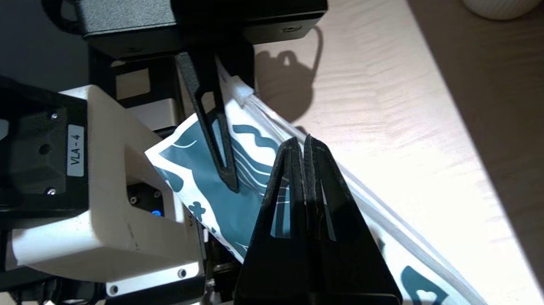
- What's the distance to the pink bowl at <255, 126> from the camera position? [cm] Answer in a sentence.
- There isn't a pink bowl in this view.
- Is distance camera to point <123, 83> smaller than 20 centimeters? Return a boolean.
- false
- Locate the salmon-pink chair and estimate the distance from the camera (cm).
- No salmon-pink chair in view, so I can't say.
